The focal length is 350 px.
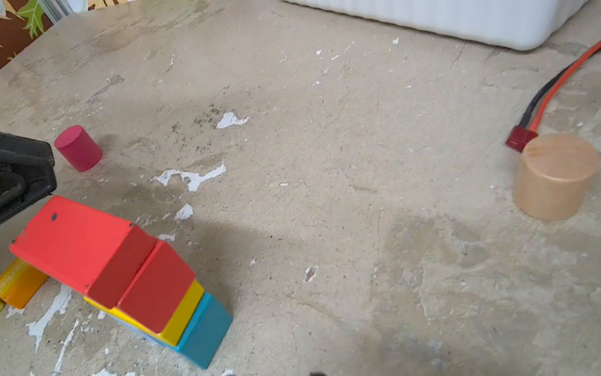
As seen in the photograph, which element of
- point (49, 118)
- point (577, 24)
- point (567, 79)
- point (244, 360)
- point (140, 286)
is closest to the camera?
point (140, 286)

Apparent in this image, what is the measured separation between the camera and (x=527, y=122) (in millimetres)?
224

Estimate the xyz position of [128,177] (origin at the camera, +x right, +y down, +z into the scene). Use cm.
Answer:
(-15.4, -0.8, 30.0)

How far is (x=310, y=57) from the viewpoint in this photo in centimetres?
34.8

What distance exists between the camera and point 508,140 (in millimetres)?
221

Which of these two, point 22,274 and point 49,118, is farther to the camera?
point 49,118

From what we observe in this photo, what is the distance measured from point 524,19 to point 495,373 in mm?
212

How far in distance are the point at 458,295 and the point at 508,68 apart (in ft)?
0.571

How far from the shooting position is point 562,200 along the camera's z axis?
17.7cm

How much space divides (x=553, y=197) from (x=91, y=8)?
88.0 cm

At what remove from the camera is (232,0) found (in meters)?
0.497

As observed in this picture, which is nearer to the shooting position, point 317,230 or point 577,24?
point 317,230

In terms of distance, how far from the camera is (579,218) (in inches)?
7.37

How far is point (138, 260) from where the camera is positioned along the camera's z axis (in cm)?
13.4

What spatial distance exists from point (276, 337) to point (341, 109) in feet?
0.571

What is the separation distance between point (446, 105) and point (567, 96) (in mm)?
69

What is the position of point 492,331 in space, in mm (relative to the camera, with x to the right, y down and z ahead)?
(85, 60, 164)

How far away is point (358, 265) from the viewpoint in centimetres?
19.8

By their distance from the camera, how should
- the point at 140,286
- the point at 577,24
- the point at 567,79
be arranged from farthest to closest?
the point at 577,24 → the point at 567,79 → the point at 140,286

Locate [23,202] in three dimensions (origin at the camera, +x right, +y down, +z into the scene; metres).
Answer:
(-0.133, 0.007, 0.156)

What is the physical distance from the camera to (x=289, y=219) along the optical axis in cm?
22.9

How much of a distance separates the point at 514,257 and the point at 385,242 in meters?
0.061

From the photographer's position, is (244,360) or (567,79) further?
(567,79)
